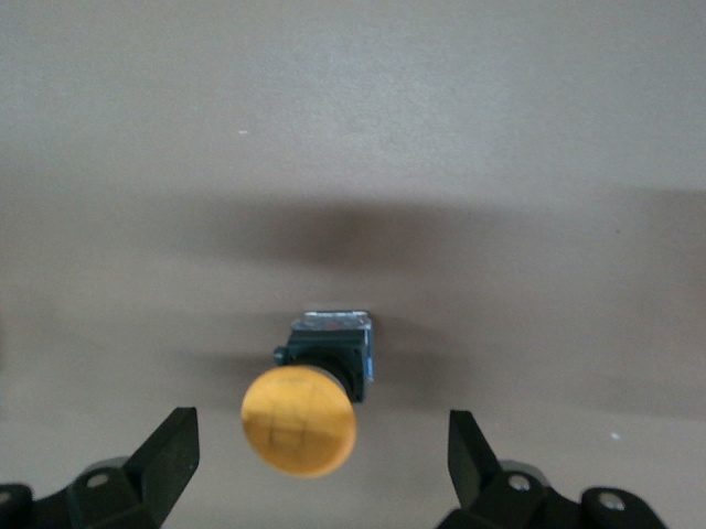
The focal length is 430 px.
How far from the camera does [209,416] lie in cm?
22.8

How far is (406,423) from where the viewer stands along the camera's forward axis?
8.78 inches

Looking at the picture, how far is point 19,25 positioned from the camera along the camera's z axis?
0.622 ft

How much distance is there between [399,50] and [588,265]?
0.429 feet

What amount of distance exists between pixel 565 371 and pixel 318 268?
0.437 ft

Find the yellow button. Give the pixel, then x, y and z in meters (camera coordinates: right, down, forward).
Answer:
[300, 421], at (-0.018, 0.050, 0.136)

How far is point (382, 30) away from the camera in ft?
0.597

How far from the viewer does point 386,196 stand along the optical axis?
0.648 ft

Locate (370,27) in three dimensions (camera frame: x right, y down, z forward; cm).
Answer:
(0.6, -10.3, 18.2)

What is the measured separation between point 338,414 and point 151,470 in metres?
0.055

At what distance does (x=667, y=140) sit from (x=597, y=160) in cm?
3.0

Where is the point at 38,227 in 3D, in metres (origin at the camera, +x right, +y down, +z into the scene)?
(-0.158, -0.019, 0.210)

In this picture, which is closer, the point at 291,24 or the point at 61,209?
the point at 291,24

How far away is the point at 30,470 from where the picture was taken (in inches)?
9.53

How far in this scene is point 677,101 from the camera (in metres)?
0.182

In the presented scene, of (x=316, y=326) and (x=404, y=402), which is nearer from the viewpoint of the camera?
(x=316, y=326)

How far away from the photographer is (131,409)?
0.230 m
